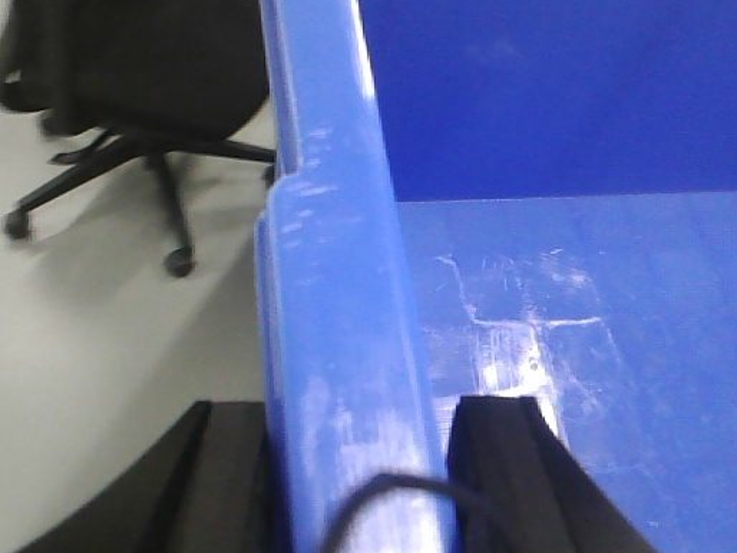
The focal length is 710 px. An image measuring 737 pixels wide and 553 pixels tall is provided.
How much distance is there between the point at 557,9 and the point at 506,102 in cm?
4.7

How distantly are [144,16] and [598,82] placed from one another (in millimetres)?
1276

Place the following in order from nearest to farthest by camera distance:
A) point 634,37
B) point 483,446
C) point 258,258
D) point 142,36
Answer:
point 483,446 → point 258,258 → point 634,37 → point 142,36

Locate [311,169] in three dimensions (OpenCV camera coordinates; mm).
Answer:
(-8, -16, 103)

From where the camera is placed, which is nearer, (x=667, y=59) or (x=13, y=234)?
(x=667, y=59)

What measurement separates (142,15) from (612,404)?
4.342 ft

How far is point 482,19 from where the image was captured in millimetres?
240

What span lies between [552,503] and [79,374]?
1.363 m

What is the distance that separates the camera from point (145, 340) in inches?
56.03

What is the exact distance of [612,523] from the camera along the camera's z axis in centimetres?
8.0

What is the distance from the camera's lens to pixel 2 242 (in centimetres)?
151.9

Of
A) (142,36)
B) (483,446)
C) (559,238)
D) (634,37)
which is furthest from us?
(142,36)

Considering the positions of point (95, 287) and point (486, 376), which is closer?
point (486, 376)

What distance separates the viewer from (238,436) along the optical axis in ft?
0.322

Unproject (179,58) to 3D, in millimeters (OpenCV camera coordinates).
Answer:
(-357, -414, 1318)

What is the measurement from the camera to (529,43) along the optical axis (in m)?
0.250

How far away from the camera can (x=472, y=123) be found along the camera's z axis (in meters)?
0.288

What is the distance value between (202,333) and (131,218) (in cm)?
34.3

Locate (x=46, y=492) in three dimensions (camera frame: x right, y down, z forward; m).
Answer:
(-0.572, 0.383, 1.280)

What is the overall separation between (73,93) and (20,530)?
0.749m

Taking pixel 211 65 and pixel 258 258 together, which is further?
pixel 211 65

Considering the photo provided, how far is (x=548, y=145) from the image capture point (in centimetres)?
30.0

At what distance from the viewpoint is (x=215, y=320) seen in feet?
4.879
